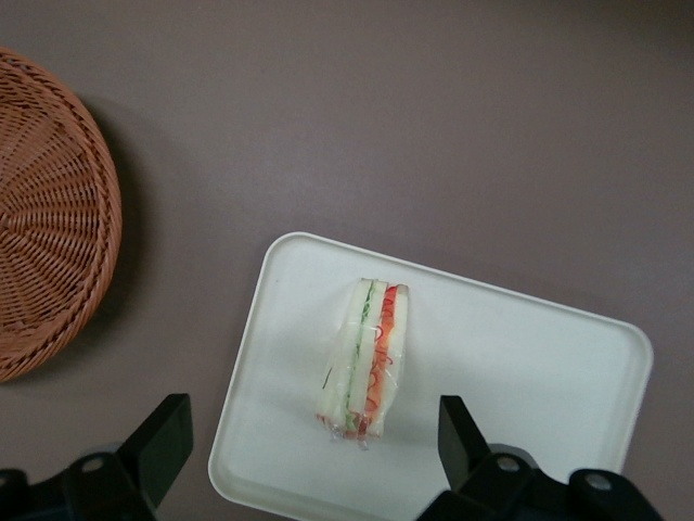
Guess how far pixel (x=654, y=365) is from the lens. Somewhere near 40.8 centimeters.
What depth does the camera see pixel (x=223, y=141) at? 40.8 centimeters.
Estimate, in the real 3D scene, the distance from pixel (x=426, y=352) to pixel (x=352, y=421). Somewhere around 12.7 centimeters.
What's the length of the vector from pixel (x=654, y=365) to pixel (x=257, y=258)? About 40.1 centimeters apart.
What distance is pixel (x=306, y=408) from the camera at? I'd estimate 40.7 centimeters.
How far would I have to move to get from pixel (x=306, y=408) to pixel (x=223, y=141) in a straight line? ~27.1 centimeters
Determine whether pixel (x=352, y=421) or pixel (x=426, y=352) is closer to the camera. Pretty sure it's pixel (x=352, y=421).
